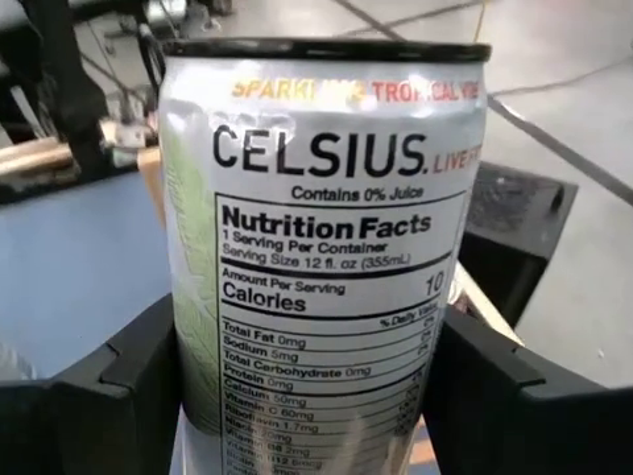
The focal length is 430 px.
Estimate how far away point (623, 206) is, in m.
1.54
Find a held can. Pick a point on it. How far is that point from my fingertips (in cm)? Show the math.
Where the fingertips would meet: at (296, 313), depth ≈ 10.9 cm
Held can: at (323, 251), depth ≈ 6.1 cm
Ahead = object depth − fingertip depth = 6.1 − 10.9 = -4.8 cm
Right of the fingertips ≈ -0.1 cm
Down from the fingertips ≈ -1.7 cm
Total distance = √(ahead² + right² + down²) = √((-4.8)² + (-0.1)² + (-1.7)²) = 5.1 cm
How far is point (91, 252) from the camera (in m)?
0.56
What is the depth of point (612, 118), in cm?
189.2
